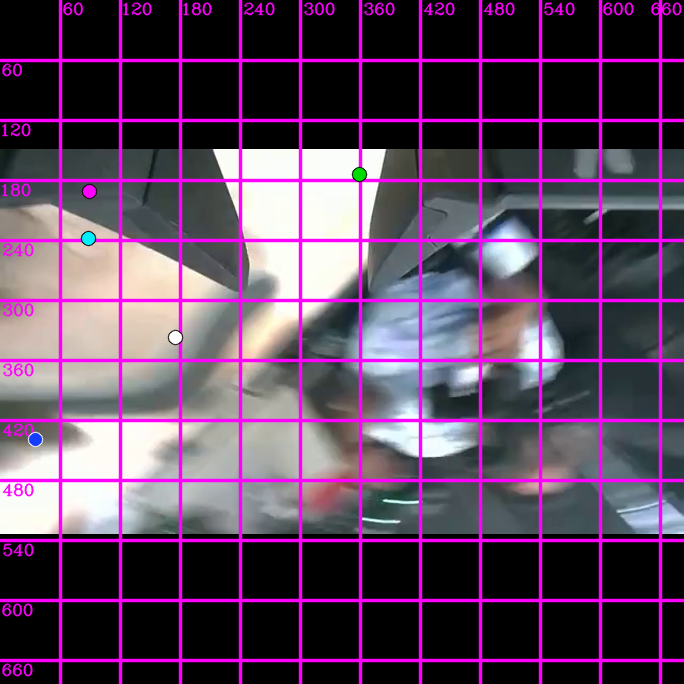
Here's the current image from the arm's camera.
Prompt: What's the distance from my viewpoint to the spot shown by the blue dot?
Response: 32cm

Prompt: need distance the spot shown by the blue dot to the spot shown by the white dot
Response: 16cm

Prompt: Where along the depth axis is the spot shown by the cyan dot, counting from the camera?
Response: 22cm

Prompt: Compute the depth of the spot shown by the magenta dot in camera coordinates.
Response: 5cm

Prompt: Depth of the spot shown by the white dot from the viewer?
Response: 32cm

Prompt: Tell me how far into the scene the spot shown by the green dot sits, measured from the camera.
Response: 30cm

